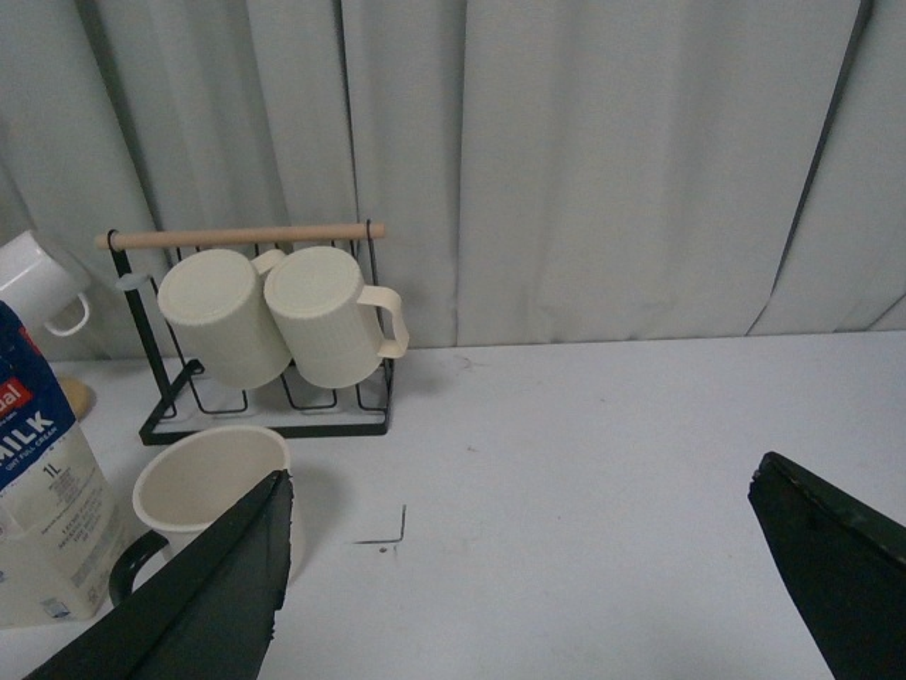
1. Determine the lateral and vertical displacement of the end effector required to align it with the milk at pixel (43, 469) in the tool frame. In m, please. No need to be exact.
left: 0.24; down: 0.15
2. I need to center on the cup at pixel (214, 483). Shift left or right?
left
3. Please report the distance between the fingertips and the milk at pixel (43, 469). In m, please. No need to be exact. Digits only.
0.32
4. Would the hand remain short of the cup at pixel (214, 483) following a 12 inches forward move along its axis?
No
